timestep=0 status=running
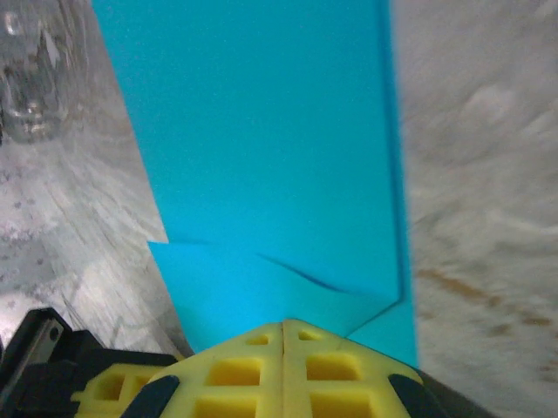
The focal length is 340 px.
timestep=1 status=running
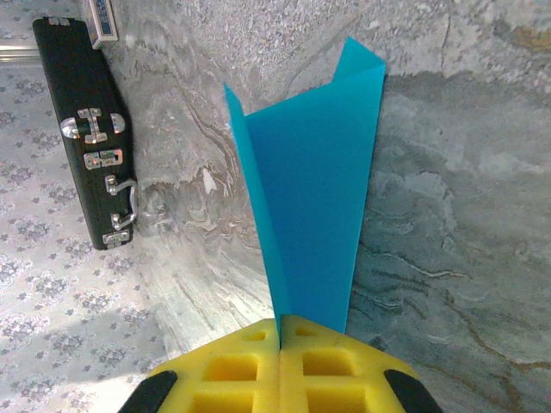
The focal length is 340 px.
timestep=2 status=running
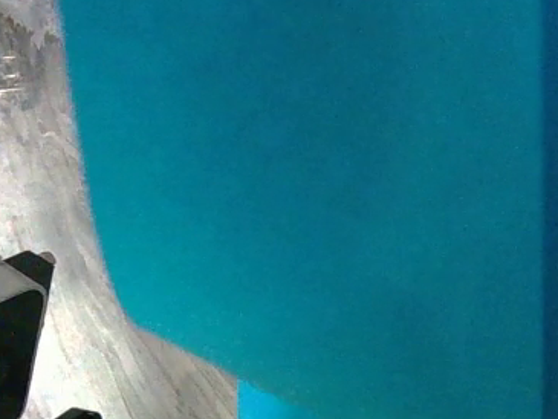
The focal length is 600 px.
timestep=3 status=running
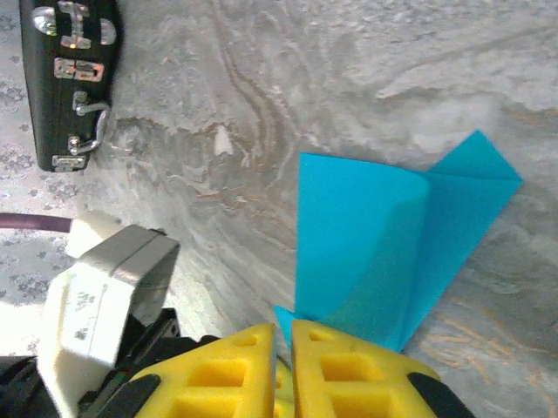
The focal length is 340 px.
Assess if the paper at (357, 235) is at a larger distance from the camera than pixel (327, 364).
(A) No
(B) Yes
B
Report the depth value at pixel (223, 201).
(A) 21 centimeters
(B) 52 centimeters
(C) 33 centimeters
A
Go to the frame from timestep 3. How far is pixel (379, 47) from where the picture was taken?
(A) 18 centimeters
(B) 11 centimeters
B
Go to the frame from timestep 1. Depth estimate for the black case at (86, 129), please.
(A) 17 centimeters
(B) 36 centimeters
B
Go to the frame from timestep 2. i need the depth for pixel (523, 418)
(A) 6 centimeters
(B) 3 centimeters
A
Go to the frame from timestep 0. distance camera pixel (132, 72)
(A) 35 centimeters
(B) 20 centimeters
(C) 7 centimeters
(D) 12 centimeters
D
